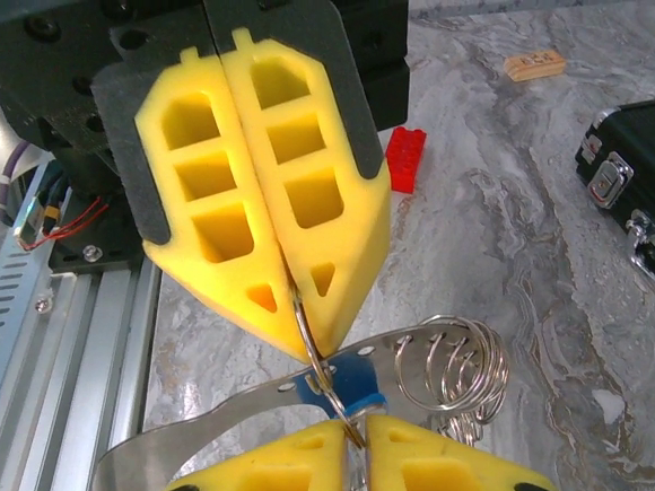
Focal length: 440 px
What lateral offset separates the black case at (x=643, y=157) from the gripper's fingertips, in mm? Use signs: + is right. +210
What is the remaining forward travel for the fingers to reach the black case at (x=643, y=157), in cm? 25.2
